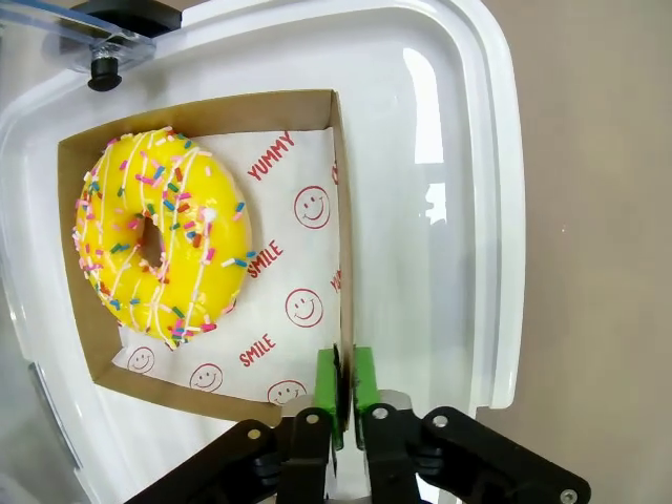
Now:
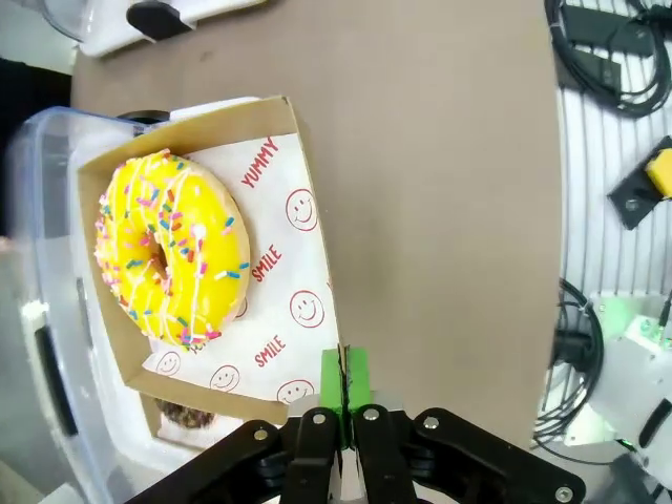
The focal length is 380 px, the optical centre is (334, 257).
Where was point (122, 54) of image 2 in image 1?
out of view
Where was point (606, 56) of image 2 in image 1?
out of view
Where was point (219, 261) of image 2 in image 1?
moved
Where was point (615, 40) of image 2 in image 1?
out of view
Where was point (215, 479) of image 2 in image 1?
on the gripper
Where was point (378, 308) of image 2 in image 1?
[621, 397]
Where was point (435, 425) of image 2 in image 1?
on the gripper
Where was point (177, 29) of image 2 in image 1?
out of view
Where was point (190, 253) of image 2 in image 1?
moved
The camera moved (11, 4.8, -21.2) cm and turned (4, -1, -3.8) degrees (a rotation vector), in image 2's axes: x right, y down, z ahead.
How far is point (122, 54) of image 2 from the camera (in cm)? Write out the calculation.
Match in image 1: out of view, so can't triangulate
Depth by eye ≈ 38.3 cm
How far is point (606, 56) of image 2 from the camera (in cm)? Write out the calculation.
Match in image 1: out of view, so can't triangulate
Depth by eye ≈ 37.6 cm
